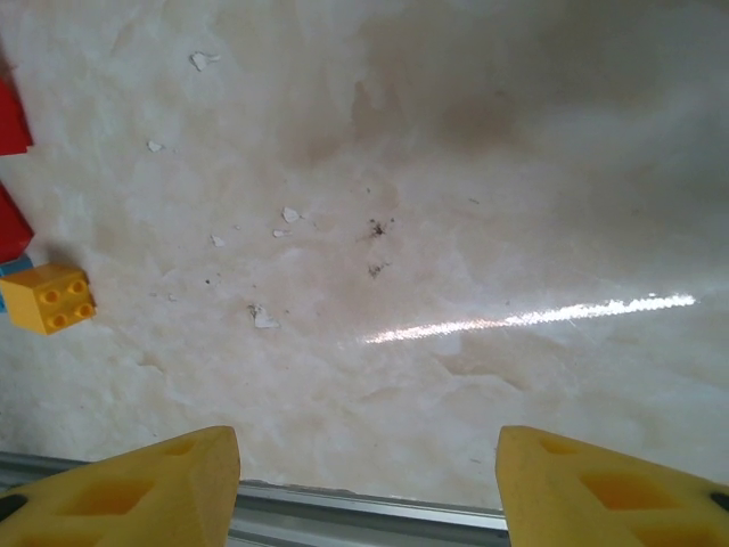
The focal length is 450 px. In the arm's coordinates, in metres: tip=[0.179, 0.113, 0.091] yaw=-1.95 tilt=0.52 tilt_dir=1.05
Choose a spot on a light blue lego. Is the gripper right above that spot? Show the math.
Light blue lego: at (18, 264)
Spot straight below the gripper: (479, 301)
Error right in the picture ≈ -0.310 m
Error up in the picture ≈ -0.036 m (measured in the arm's xy plane; from this camera angle, the point appears above the landing spot)
Picture right, in the arm's axes = (cos(yaw), sin(yaw)) = (cos(-1.95), sin(-1.95)) = (-0.370, -0.929)
Picture up, in the arm's axes = (-sin(yaw), cos(yaw)) = (0.929, -0.370)
Move = error right × picture right + error up × picture up = -0.310 × (-0.370, -0.929) + (-0.036) × (0.929, -0.370) = (0.081, 0.301) m
New position = tip + move = (0.179, 0.113) + (0.081, 0.301) = (0.260, 0.414) m
Distance to move = √(0.081² + 0.301²) = 0.312 m
Lined up (within 0.02 m)? 0.312 ≥ 0.02, so no
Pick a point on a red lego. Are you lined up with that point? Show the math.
Red lego: at (16, 234)
Spot straight below the gripper: (479, 301)
Error right in the picture ≈ -0.295 m
Error up in the picture ≈ -0.012 m (measured in the arm's xy plane; from this camera angle, the point appears above the landing spot)
Picture right, in the arm's axes = (cos(yaw), sin(yaw)) = (cos(-1.95), sin(-1.95)) = (-0.370, -0.929)
Picture up, in the arm's axes = (-sin(yaw), cos(yaw)) = (0.929, -0.370)
Move = error right × picture right + error up × picture up = -0.295 × (-0.370, -0.929) + (-0.012) × (0.929, -0.370) = (0.098, 0.278) m
New position = tip + move = (0.179, 0.113) + (0.098, 0.278) = (0.277, 0.391) m
Distance to move = √(0.098² + 0.278²) = 0.295 m
Lined up (within 0.02 m)? 0.295 ≥ 0.02, so no
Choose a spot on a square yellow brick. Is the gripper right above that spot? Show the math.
Square yellow brick: at (47, 296)
Spot straight below the gripper: (479, 301)
Error right in the picture ≈ -0.244 m
Error up in the picture ≈ -0.039 m
Picture right, in the arm's axes = (cos(yaw), sin(yaw)) = (cos(-1.95), sin(-1.95)) = (-0.370, -0.929)
Picture up, in the arm's axes = (-sin(yaw), cos(yaw)) = (0.929, -0.370)
Move = error right × picture right + error up × picture up = -0.244 × (-0.370, -0.929) + (-0.039) × (0.929, -0.370) = (0.054, 0.241) m
New position = tip + move = (0.179, 0.113) + (0.054, 0.241) = (0.233, 0.354) m
Distance to move = √(0.054² + 0.241²) = 0.247 m
Lined up (within 0.02 m)? 0.247 ≥ 0.02, so no
